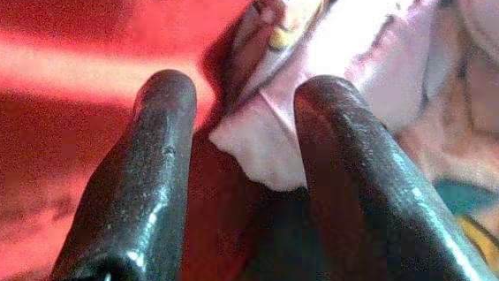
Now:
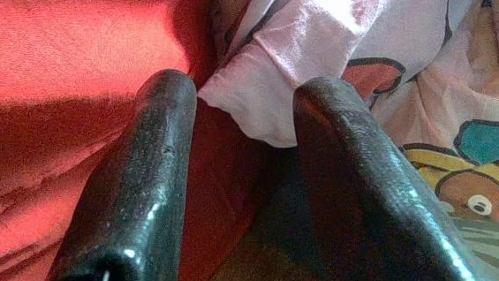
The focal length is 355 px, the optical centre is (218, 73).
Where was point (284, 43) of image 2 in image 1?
[286, 100]
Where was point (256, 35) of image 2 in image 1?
[262, 91]
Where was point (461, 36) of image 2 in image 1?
[437, 102]
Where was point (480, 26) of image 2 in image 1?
[454, 95]
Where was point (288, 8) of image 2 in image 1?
[289, 71]
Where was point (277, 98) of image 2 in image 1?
[276, 145]
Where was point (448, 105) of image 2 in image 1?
[423, 162]
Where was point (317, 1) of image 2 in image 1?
[313, 66]
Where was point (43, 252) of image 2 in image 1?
hidden
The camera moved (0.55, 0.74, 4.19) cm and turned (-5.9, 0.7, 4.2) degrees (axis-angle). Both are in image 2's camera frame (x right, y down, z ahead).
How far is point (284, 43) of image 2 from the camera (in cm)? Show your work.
In image 1: (286, 100)
Lens distortion: small
With the camera's turn undone = (286, 100) rotated by (5.9, -0.7, -4.2) degrees = (282, 59)
Parallax in y = 59 − 43 = 16 px
Pixels from centre = 59 − 73 = -14 px
Depth = (focal length × move down − pixels from centre × move ahead) ÷ parallax = (355 × 0.74 − (-14) × 4.19) ÷ 16 = (262.7 − (-58.66)) ÷ 16 = 321.36 ÷ 16 = 20.1 cm
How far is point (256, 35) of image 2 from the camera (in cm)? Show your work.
In image 1: (262, 91)
Lens distortion: small
With the camera's turn undone = (262, 91) rotated by (5.9, -0.7, -4.2) degrees = (257, 51)
Parallax in y = 51 − 35 = 16 px
Pixels from centre = 51 − 73 = -22 px
Depth = (focal length × move down − pixels from centre × move ahead) ÷ parallax = (355 × 0.74 − (-22) × 4.19) ÷ 16 = (262.7 − (-92.18)) ÷ 16 = 354.88 ÷ 16 = 22.2 cm
